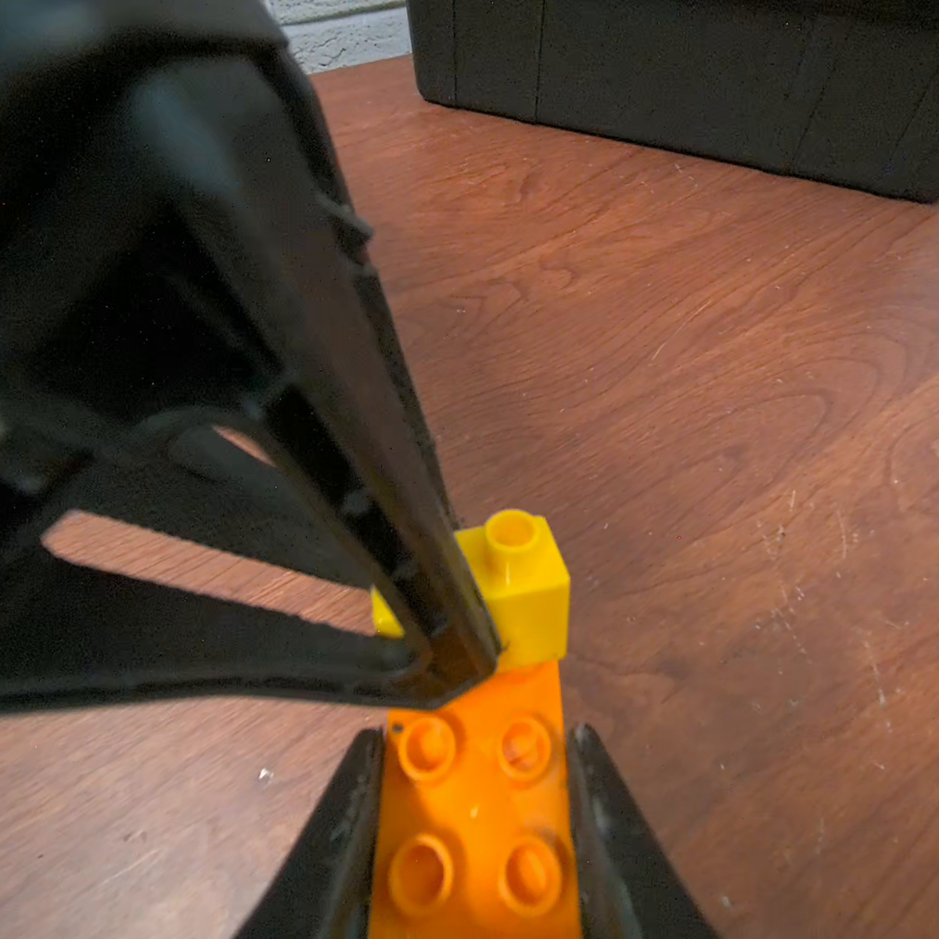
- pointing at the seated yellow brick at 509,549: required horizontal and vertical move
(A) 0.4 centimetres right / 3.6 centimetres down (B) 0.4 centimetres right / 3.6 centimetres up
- (B) 0.4 centimetres right / 3.6 centimetres up
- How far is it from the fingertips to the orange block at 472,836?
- 1.4 centimetres.
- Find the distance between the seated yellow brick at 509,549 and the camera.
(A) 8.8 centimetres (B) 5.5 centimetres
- (A) 8.8 centimetres
